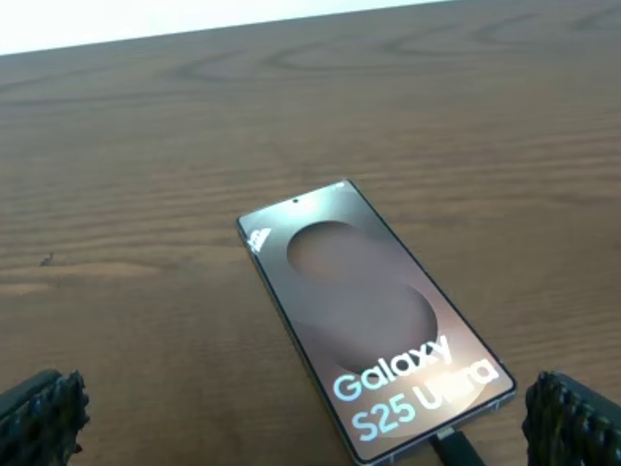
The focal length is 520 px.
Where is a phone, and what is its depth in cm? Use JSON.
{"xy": [407, 371], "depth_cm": 22.8}
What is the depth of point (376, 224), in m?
0.298
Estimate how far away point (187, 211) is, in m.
0.329
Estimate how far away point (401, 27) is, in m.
0.528
